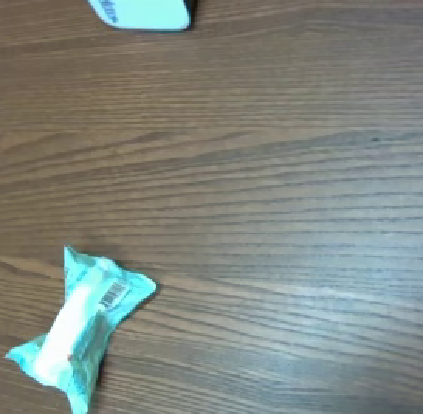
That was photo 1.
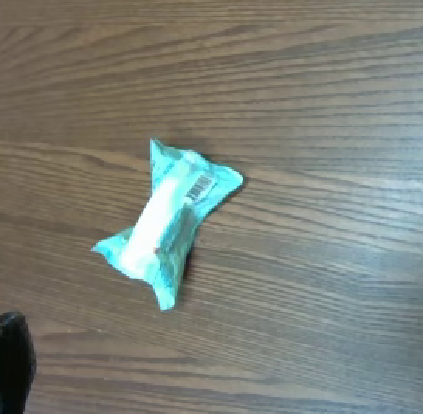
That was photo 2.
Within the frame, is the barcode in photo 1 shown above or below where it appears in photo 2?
Below
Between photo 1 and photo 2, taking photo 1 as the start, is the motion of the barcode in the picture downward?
No
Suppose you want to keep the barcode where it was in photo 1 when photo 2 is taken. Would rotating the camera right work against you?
No
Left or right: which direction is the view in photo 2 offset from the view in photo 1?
Left
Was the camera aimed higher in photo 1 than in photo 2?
Yes
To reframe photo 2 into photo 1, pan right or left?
Right
